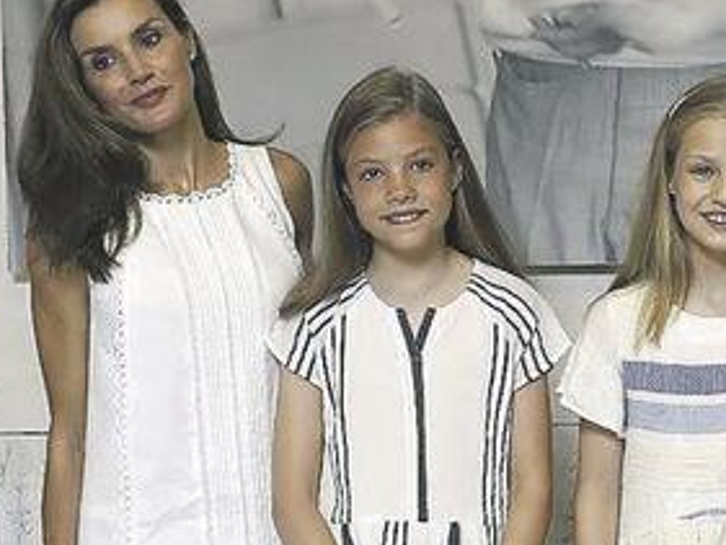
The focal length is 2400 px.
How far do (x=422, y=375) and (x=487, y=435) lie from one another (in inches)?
4.3

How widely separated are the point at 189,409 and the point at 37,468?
697 millimetres

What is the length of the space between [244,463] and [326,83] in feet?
2.43

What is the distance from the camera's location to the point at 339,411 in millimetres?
2968

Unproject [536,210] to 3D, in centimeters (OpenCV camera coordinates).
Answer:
(25, -9, 354)

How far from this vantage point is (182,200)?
3.03 m

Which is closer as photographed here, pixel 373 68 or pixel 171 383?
pixel 171 383

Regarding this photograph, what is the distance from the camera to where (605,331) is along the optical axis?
3008 mm

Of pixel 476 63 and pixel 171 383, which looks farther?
pixel 476 63

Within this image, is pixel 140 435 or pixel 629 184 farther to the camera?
pixel 629 184

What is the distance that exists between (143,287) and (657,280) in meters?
0.64

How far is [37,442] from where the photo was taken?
363cm

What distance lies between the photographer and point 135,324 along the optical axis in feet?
9.77

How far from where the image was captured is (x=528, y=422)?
9.76 feet

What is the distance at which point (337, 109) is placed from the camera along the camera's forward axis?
327 centimetres

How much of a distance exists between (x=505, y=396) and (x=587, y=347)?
0.41ft

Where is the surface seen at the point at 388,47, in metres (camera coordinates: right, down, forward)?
(0.04, -0.33, 3.53)

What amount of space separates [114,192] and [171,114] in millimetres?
122

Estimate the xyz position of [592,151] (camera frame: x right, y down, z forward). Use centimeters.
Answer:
(34, -18, 353)

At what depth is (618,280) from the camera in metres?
3.06

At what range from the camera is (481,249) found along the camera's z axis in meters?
3.09
